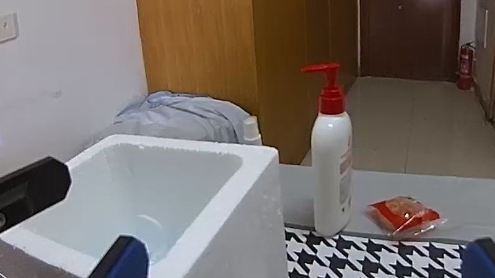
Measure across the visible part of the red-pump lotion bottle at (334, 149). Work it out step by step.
Real size: about 4.8 cm
Edge pixels: (310, 151), (352, 148)
Apparent size = sqrt((352 - 310)^2 + (151 - 148)^2) = 42 px
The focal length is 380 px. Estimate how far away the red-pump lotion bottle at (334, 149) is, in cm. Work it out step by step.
Distance from the camera = focal length * real size / apparent size = 380 * 4.8 / 42 = 43.4 cm
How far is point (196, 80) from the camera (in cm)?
161.8
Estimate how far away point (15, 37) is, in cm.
97.1
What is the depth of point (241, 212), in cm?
23.1
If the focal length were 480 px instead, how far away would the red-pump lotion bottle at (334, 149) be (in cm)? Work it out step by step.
Distance from the camera = focal length * real size / apparent size = 480 * 4.8 / 42 = 54.9 cm
